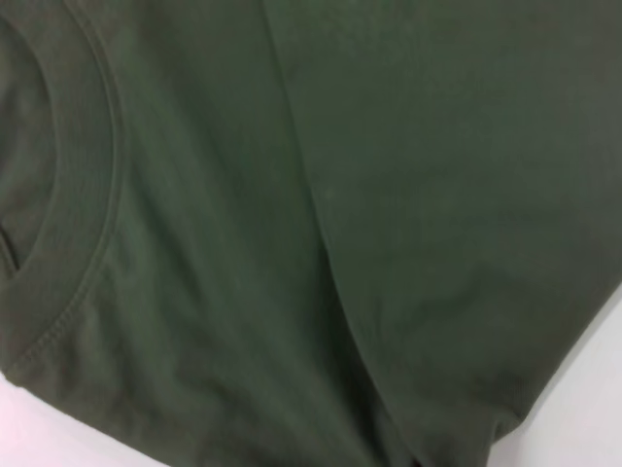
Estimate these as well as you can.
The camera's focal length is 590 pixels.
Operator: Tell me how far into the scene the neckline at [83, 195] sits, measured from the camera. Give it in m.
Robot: 0.215m.
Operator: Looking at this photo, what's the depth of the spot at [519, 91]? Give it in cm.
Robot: 21.4cm.
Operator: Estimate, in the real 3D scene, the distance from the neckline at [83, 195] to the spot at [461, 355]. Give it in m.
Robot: 0.145m.
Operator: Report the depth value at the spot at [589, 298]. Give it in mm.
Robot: 203mm.
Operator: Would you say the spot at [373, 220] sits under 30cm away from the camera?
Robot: Yes.
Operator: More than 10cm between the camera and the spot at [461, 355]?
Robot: Yes.
